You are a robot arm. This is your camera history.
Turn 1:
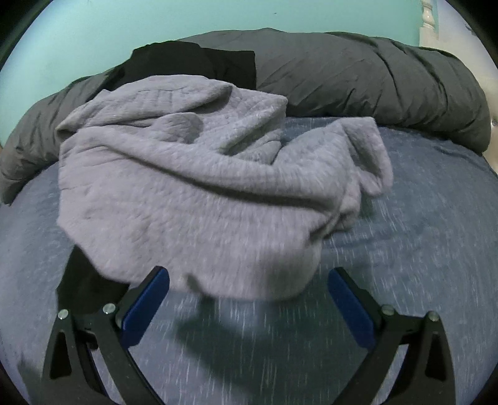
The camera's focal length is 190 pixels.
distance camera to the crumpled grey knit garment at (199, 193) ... 5 in
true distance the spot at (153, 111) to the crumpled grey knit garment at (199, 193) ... 5 in
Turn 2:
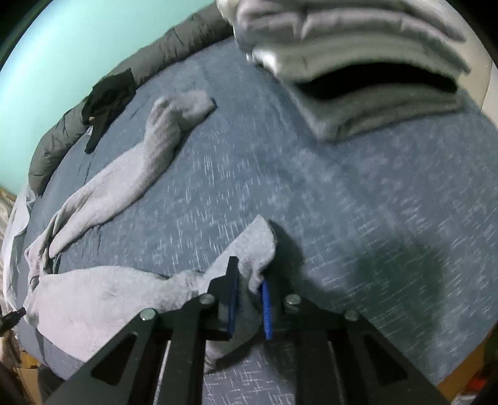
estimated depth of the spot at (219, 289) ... 4 in
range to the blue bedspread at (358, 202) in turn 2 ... 5 in
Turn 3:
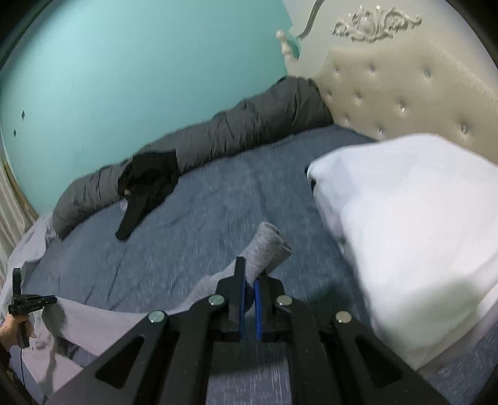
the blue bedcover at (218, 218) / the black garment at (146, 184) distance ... 19 in
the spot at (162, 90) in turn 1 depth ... 7 in
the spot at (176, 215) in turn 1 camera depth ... 5 in
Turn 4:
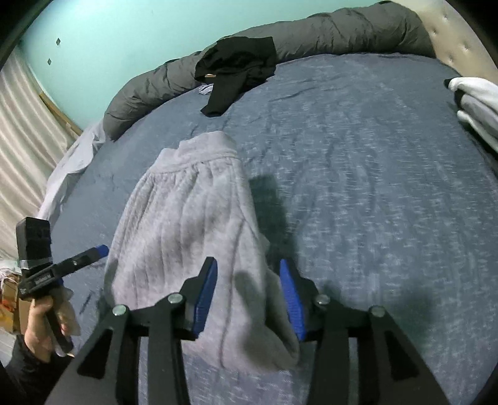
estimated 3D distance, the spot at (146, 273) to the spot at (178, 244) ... 2 in
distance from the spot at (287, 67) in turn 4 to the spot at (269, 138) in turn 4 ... 18 in
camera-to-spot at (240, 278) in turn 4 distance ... 6 in
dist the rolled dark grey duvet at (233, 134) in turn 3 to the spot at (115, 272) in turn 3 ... 27 in
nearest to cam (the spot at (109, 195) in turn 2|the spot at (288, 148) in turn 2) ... The spot at (288, 148) in turn 2
